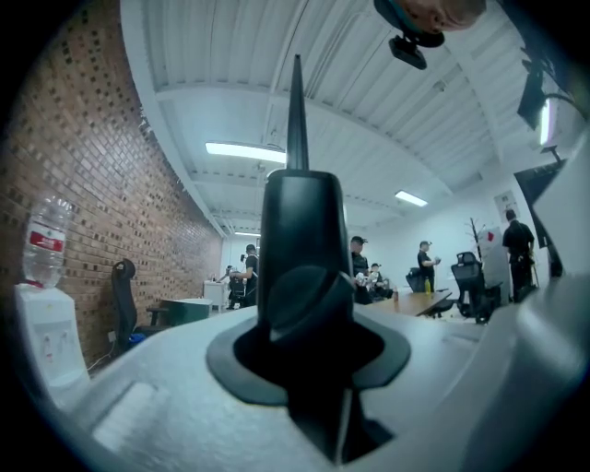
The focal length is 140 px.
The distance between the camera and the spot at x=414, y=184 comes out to 2.33 m.
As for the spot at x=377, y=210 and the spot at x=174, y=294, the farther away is the spot at x=377, y=210.
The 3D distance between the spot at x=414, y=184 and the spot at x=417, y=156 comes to 0.90 m.
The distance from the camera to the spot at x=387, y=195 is 2.84 m.
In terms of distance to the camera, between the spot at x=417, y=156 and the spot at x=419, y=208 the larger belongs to the spot at x=419, y=208.
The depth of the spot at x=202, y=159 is 1.78 m.
